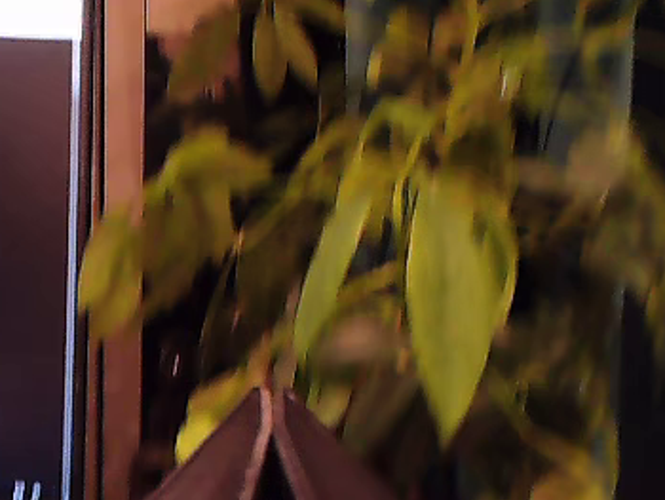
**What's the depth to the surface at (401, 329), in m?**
About 0.463m.

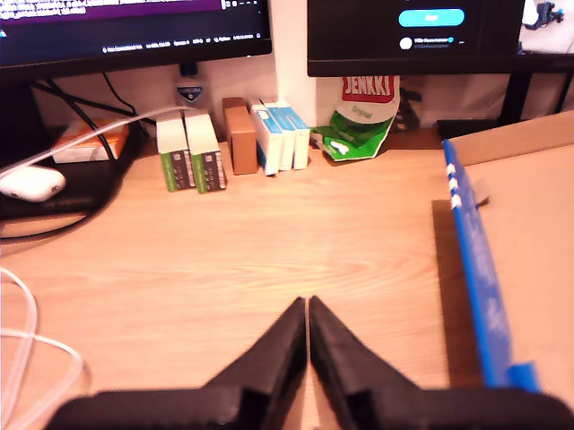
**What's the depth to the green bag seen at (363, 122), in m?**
About 0.562m.

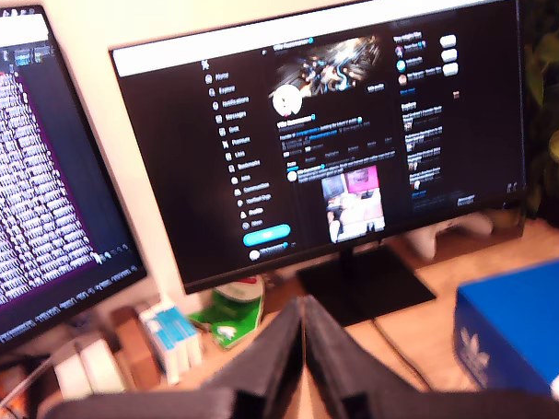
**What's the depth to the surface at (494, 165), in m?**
About 0.618m.

